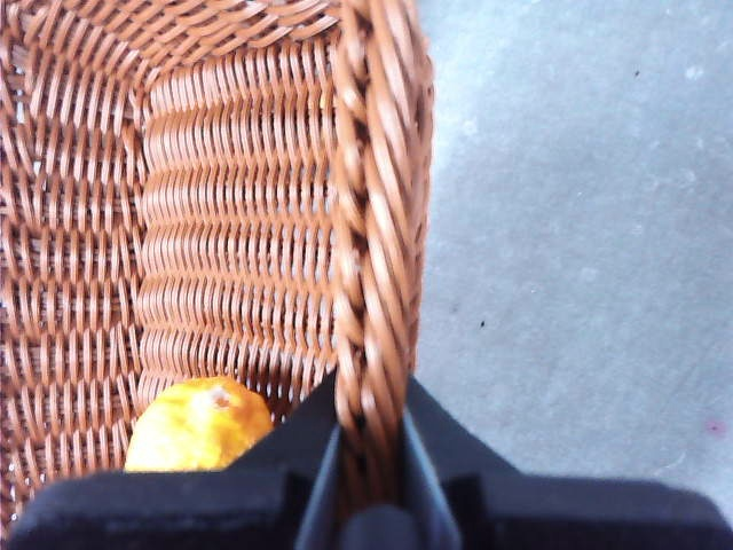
(1) what depth is the bumpy yellow corn located at (197,427) at
A) 10.5 cm
B) 16.2 cm
Solution: B
(2) what depth is the wicker basket located at (378,229) at
A) 6.5 cm
B) 9.9 cm
Solution: B
(3) what depth is the point at (696,335) at
A) 22.7 cm
B) 34.5 cm
C) 52.4 cm
D) 79.6 cm
Solution: B
(4) what depth is the point at (380,287) at
A) 9.9 cm
B) 5.2 cm
C) 35.1 cm
D) 18.6 cm
Solution: A
(5) what depth is the point at (139,267) at
A) 23.9 cm
B) 8.5 cm
C) 12.0 cm
D) 16.9 cm
Solution: A
(6) what depth is the point at (402,133) at
A) 9.9 cm
B) 5.9 cm
Solution: A
(7) In this picture, how far from the camera is the point at (234,125)?
A) 14.8 cm
B) 41.2 cm
C) 20.8 cm
D) 29.3 cm
Solution: C
(8) Compute the depth of the point at (542,249) in camera coordinates.
A) 39.7 cm
B) 66.7 cm
Solution: A
